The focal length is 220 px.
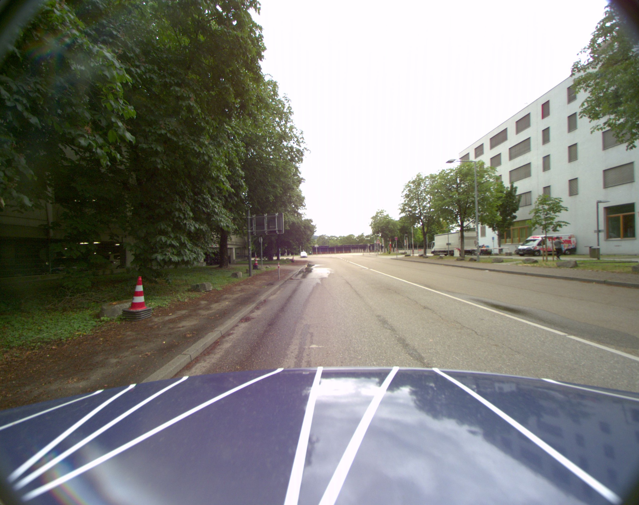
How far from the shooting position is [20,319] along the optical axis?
5.17m

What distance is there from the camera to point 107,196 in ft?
20.6

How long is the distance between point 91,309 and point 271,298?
16.2 feet

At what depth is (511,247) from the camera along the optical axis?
34.4 m

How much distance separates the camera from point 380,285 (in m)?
10.5

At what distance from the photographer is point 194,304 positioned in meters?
7.25

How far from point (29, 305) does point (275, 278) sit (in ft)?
31.9

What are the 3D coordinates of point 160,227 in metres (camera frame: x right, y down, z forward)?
(-4.71, -0.79, 6.58)

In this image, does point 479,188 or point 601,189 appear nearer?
point 479,188

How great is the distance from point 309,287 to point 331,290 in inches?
55.1

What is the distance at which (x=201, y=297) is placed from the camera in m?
8.15

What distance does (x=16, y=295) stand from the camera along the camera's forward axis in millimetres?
7294

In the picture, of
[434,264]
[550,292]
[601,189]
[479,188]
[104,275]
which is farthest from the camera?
[601,189]

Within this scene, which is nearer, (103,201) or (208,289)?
(103,201)

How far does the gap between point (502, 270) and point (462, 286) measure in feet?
19.4

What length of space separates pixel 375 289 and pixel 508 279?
648 centimetres

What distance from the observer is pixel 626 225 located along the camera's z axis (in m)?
23.6

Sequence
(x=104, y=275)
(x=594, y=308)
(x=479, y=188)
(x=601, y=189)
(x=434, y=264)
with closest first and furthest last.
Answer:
(x=594, y=308) → (x=104, y=275) → (x=434, y=264) → (x=479, y=188) → (x=601, y=189)

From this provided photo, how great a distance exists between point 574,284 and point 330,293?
376 inches

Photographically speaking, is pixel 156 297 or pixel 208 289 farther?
pixel 208 289

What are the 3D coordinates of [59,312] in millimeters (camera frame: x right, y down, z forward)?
(-6423, 1408, 5512)

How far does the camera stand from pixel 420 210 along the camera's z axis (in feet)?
91.9

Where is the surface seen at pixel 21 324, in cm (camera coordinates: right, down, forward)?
(-631, 147, 473)
